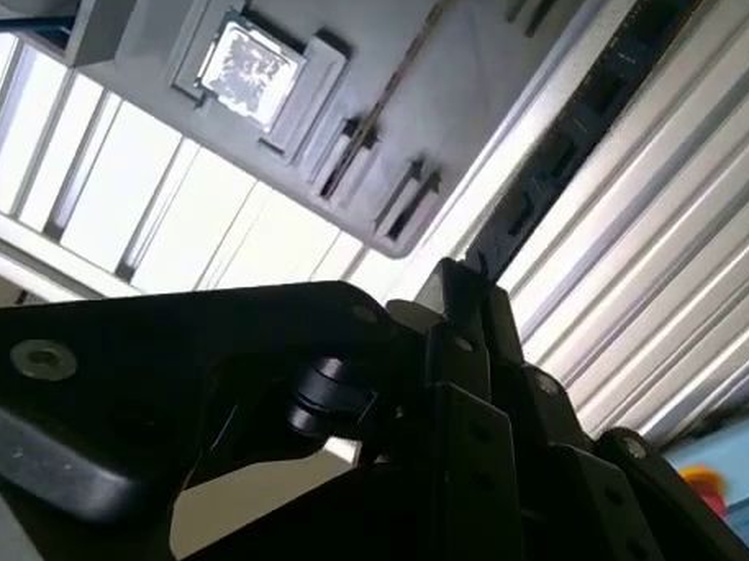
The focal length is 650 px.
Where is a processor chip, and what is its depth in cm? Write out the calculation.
Location: (251, 71)
Edge pixels: (212, 48), (287, 95)
Apparent span = √((287 − 212)² + (95 − 48)²) = 89 px
Real span ≈ 3.6 cm
Distance = focal length × real span ÷ apparent span = 650 × 3.6 ÷ 89 = 26.3 cm
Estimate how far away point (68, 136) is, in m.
0.31
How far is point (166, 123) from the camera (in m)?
0.30
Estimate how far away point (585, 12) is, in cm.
28.1
